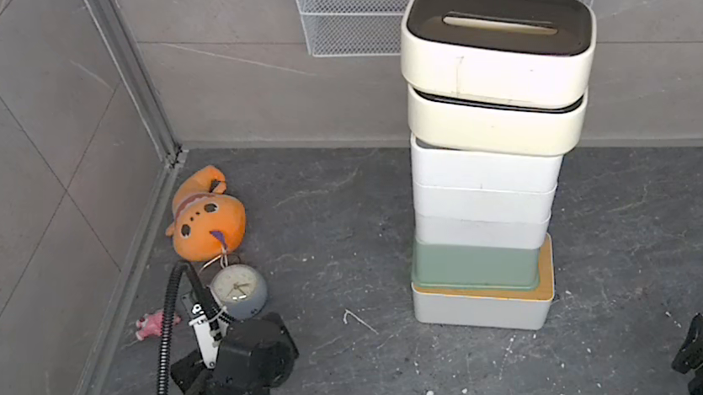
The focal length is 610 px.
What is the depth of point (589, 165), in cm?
120.0
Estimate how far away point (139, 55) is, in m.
1.096
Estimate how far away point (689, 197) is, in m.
1.166
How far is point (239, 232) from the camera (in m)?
1.031
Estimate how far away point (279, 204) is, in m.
1.135
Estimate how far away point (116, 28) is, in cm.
102.6
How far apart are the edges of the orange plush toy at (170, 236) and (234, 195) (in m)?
0.119
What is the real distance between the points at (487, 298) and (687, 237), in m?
0.434
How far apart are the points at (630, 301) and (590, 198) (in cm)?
22.0
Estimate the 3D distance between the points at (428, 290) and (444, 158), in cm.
26.9
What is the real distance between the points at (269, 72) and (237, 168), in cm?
19.9
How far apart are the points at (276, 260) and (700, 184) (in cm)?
81.6
